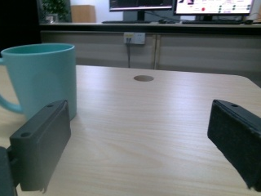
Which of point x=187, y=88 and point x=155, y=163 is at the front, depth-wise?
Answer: point x=155, y=163
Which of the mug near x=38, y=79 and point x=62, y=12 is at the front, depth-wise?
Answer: mug near x=38, y=79
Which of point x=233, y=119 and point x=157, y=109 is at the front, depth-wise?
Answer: point x=233, y=119
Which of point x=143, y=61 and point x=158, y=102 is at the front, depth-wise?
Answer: point x=158, y=102
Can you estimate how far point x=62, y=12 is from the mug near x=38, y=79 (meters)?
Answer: 2.467
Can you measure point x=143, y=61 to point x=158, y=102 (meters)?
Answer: 1.185
